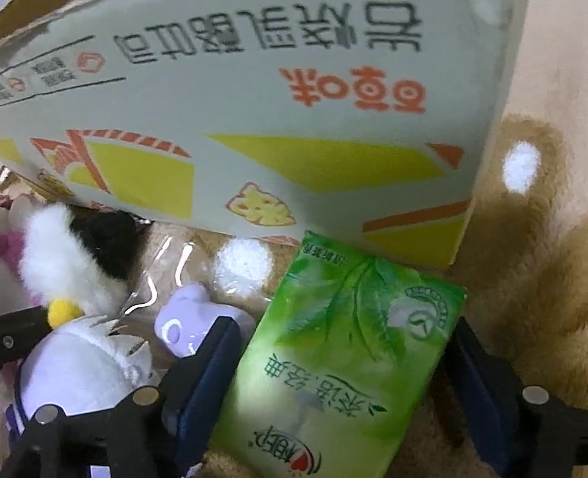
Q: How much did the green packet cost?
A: The photo doesn't show its price, so I can't tell.
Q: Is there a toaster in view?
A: No, there isn't one.
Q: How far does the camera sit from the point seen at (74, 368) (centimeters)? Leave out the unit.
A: 10.3
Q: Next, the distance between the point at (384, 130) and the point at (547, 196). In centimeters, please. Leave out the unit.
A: 10.4
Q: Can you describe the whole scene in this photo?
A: A green plastic packet with printed writing lies between the dark jaws of a gripper on a soft brown surface. Behind it is a pale box with yellow and orange shapes and printed characters. On the left are fluffy white and black material and some light purple items.
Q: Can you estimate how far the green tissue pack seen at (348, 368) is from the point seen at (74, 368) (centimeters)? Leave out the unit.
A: 9.0
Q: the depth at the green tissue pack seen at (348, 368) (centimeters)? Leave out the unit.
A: 9.3
